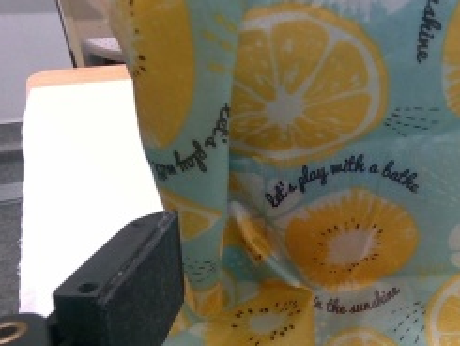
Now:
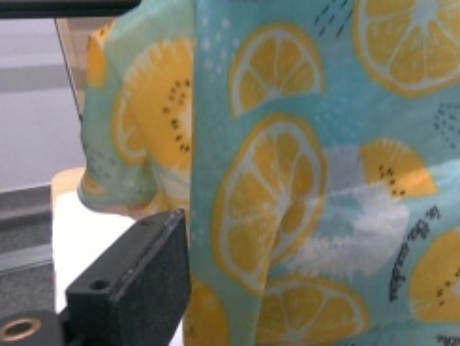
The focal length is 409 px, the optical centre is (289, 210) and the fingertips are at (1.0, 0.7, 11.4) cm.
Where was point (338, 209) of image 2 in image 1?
out of view
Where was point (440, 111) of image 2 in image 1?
out of view
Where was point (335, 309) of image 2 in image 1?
[342, 63]
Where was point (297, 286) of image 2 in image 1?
[293, 18]
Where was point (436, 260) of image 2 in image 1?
out of view
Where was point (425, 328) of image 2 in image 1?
[456, 130]
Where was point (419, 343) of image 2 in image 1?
[447, 153]
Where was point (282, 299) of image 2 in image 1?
[271, 40]
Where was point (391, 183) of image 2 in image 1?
out of view
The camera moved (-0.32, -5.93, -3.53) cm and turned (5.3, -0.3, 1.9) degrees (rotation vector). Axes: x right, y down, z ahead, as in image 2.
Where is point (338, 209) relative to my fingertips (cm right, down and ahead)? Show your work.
Same point in image 1: out of view, so can't triangulate
Depth by eye ≈ 13.3 cm
Right of the camera = (x - centre x) · depth / focal length = (338 - 289) · 13.3 / 409 = 1.6 cm
Down from the camera = (y - centre y) · depth / focal length = (209 - 210) · 13.3 / 409 = 0.0 cm
Offset = (right, down, depth) - fingertips = (1.6, 0.0, 13.3) - (1.0, 0.7, 11.4) = (0.6, -0.7, 1.9) cm
Between the fingers? no
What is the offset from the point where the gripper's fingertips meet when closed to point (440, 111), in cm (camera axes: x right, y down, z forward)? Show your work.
Same point in image 1: out of view, so can't triangulate
Depth by eye ≈ 13.4 cm
Right of the camera = (x - centre x) · depth / focal length = (440 - 289) · 13.4 / 409 = 4.9 cm
Down from the camera = (y - centre y) · depth / focal length = (111 - 210) · 13.4 / 409 = -3.2 cm
Offset = (right, down, depth) - fingertips = (4.9, -3.2, 13.4) - (1.0, 0.7, 11.4) = (3.9, -3.9, 2.0) cm
Between the fingers? no
